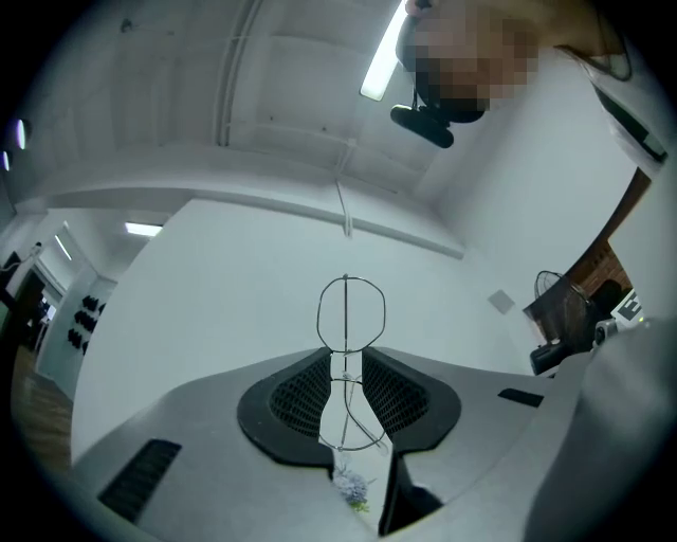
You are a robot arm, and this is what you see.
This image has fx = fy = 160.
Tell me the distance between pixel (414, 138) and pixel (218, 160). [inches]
79 inches
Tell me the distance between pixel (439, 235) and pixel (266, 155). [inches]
78 inches
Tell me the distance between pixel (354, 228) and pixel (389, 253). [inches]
11 inches
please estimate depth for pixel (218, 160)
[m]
1.07 metres
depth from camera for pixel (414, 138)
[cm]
137 centimetres
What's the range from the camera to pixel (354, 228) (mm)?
1024 millimetres
